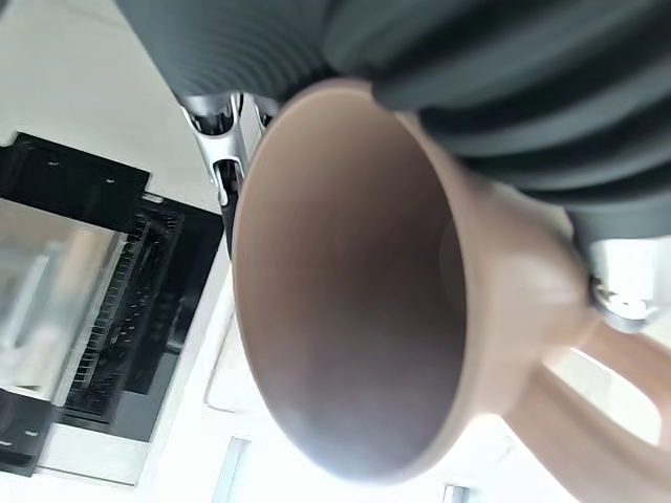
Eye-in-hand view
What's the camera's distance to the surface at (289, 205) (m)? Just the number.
0.110
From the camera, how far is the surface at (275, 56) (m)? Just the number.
0.066
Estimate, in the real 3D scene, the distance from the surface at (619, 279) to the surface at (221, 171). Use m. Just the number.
0.125
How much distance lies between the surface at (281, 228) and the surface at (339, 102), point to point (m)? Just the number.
0.051
